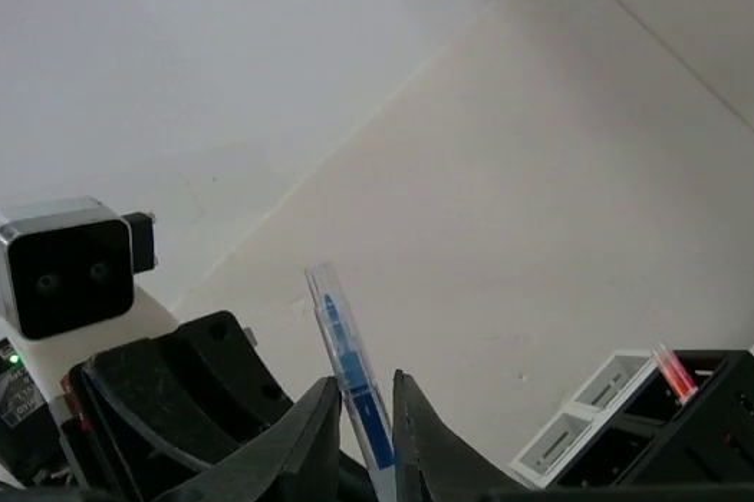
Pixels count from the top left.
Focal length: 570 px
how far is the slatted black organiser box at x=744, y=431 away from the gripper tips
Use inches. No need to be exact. 16 in.
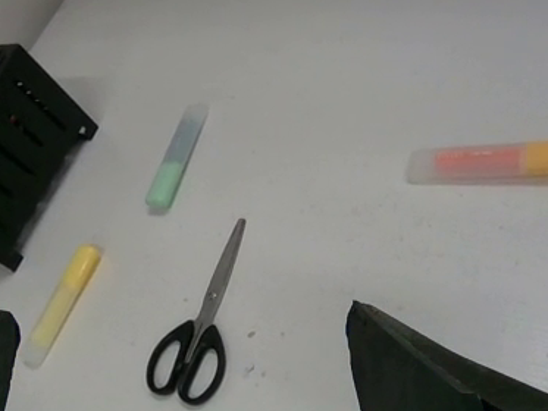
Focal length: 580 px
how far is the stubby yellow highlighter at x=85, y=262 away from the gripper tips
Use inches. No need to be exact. 15 in.
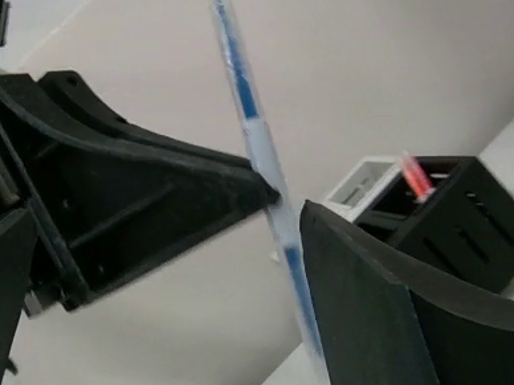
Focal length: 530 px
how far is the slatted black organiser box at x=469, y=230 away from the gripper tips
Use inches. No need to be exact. 17 in.
